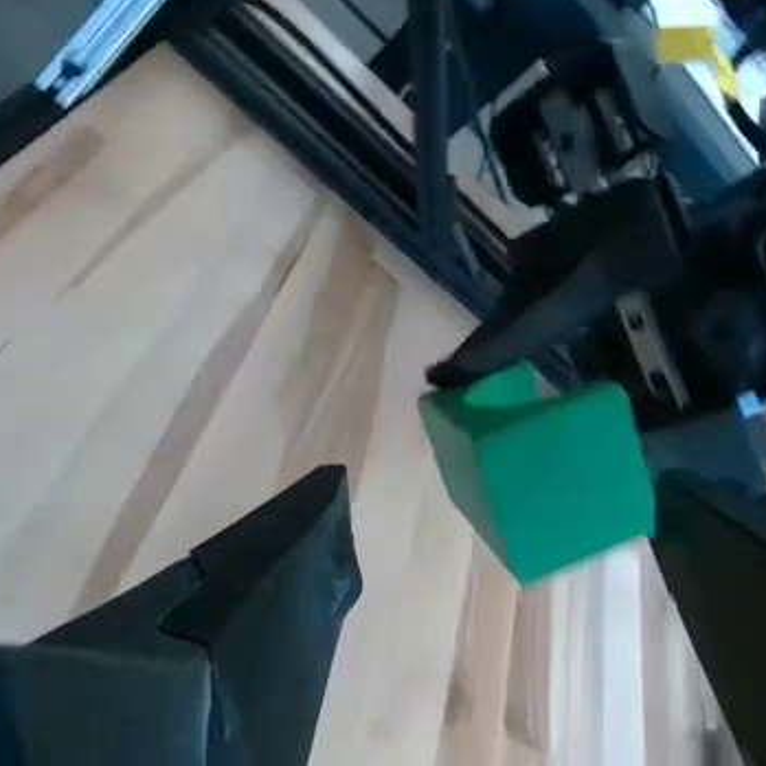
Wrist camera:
Prompt: What distance along the pointing axis separates the jaws from the green block? Answer in a sentence.
Response: In the pointing direction, the distance still to close between the jaws and the green block is 3.0cm.

Prompt: Need the left-right offset of the green block wrt the fingertips. Answer in a sentence.
Response: Lining my fingers up with the green block takes a sideways move of 0.9cm right.

